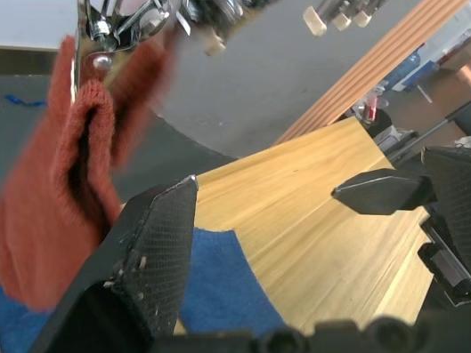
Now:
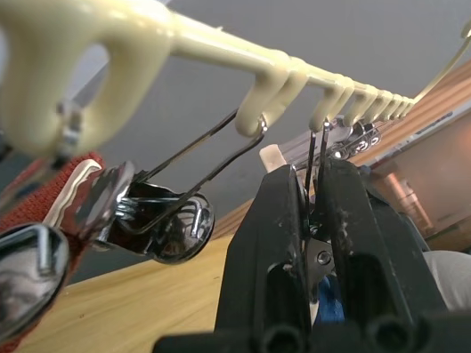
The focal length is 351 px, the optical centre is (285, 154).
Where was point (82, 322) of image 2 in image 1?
[199, 205]
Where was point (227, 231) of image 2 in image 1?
[299, 135]
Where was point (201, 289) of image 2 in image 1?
[285, 179]
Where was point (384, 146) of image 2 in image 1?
[438, 21]
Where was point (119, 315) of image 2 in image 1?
[224, 200]
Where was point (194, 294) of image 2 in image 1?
[280, 184]
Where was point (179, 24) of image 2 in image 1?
out of view
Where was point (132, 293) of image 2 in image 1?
[230, 185]
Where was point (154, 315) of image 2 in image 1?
[251, 199]
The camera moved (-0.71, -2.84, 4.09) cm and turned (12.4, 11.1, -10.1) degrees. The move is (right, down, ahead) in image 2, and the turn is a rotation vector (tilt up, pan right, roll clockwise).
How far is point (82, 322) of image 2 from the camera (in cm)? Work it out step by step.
Match in image 1: (199, 205)
Lens distortion: small
Corrected for the turn = (199, 205) rotated by (-12.4, -11.1, 10.1) degrees = (99, 268)
Shift in y = 268 - 322 = -54 px
Pixels from centre = 268 - 154 = 114 px
Depth = (focal length × move down - pixels from centre × move ahead) / shift = (351 × (-2.84) - 114 × 4.09) / (-54) = (-996.84 - 466.26) / (-54) = -1463.1 / (-54) = 27.1 cm
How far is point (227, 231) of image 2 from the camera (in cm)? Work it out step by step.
Match in image 1: (299, 135)
Lens distortion: small
Corrected for the turn = (299, 135) rotated by (-12.4, -11.1, 10.1) degrees = (227, 208)
Shift in y = 208 - 231 = -23 px
Pixels from centre = 208 - 154 = 54 px
Depth = (focal length × move down - pixels from centre × move ahead) / shift = (351 × (-2.84) - 54 × 4.09) / (-23) = (-996.84 - 220.86) / (-23) = -1217.7 / (-23) = 52.9 cm
